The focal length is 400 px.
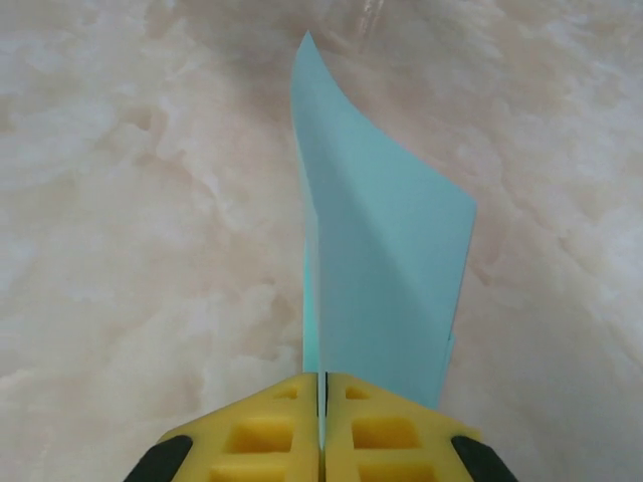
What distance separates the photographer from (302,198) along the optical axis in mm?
151

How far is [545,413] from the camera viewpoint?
12.8cm

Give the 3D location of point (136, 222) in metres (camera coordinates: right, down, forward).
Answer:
(-0.064, -0.008, 0.135)

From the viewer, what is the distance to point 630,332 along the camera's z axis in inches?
5.82

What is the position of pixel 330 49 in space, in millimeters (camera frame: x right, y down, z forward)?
(4, -98, 198)

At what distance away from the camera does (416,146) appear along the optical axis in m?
0.17

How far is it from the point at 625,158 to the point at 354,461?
8.52 inches

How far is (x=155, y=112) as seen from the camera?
160 millimetres

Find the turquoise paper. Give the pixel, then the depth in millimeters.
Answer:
(382,252), 145 millimeters

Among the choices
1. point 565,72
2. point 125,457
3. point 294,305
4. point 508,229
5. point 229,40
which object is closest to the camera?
point 125,457

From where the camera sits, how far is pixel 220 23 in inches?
7.61

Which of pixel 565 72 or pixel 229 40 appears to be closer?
pixel 229 40

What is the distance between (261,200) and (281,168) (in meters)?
0.02

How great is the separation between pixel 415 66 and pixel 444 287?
123 millimetres

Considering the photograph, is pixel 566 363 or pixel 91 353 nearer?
pixel 91 353

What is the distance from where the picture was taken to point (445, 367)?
12.9 cm

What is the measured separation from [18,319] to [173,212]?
5.5cm

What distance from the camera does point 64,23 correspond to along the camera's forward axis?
0.576ft
